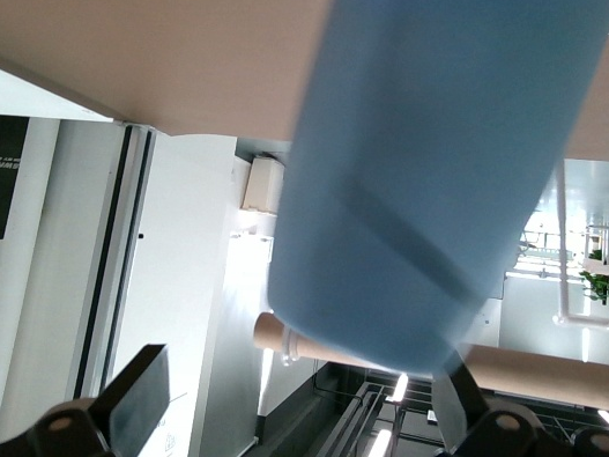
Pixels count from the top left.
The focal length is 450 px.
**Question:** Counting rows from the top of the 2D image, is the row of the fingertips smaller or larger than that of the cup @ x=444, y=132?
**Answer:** larger

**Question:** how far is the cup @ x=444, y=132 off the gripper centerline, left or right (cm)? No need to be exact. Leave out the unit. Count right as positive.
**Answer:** +3

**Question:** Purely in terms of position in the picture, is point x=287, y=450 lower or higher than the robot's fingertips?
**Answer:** lower

